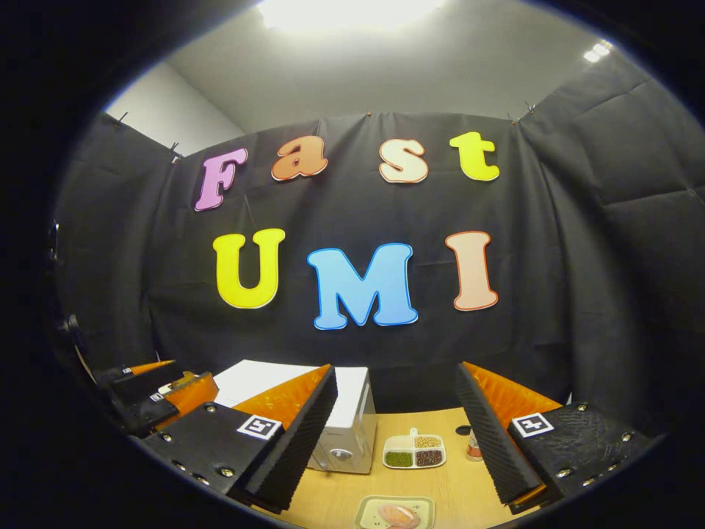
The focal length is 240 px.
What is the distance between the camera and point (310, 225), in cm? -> about 81.1 cm
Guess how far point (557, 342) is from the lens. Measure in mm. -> about 549 mm
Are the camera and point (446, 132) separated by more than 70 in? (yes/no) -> no
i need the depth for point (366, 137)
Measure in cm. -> about 84.0 cm
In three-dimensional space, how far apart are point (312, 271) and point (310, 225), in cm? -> about 18.1 cm
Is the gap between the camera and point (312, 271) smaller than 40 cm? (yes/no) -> no
